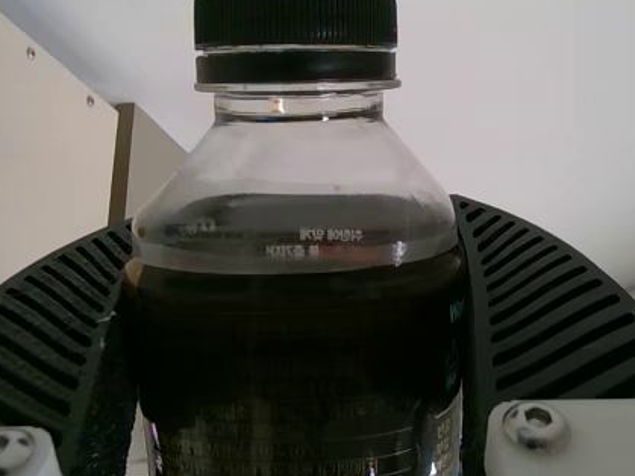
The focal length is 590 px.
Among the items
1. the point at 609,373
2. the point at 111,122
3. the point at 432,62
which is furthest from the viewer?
the point at 111,122

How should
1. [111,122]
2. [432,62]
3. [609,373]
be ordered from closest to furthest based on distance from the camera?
1. [609,373]
2. [432,62]
3. [111,122]

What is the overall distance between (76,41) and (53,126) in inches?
4.15

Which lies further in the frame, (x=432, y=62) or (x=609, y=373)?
(x=432, y=62)

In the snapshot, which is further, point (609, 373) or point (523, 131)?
point (523, 131)

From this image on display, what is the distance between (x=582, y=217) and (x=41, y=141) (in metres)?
0.941

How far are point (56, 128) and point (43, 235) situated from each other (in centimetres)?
13.3

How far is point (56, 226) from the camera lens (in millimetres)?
722

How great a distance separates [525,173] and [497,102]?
0.223 m

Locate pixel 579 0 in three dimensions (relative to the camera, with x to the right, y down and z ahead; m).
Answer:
(0.287, -0.259, 0.611)

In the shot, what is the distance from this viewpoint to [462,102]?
772mm

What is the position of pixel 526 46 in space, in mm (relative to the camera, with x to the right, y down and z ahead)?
(250, -229, 677)

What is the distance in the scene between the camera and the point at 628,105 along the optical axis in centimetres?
77.7

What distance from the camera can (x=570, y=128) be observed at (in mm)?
831

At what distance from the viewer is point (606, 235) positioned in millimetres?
1212

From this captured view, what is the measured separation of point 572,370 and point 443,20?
63.3 centimetres

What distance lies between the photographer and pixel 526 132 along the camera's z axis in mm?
838

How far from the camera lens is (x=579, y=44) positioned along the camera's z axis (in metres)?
0.673

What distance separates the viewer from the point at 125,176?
0.837 metres

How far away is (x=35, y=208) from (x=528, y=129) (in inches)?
25.78

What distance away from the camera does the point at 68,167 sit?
74.5cm

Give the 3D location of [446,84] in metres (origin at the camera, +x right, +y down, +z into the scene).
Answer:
(0.166, -0.197, 0.739)
